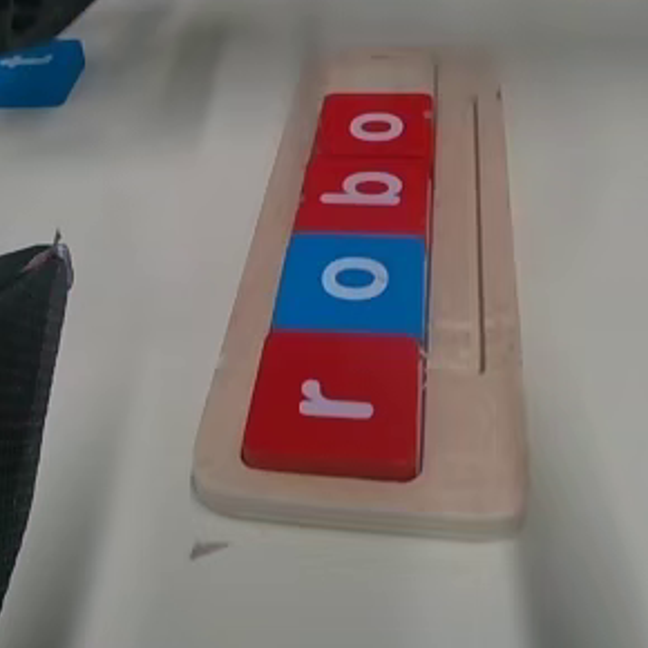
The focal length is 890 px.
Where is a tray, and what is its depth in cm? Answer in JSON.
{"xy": [468, 483], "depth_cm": 16.6}
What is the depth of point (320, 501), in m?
0.165
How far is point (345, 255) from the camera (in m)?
0.211
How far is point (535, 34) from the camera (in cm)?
31.9
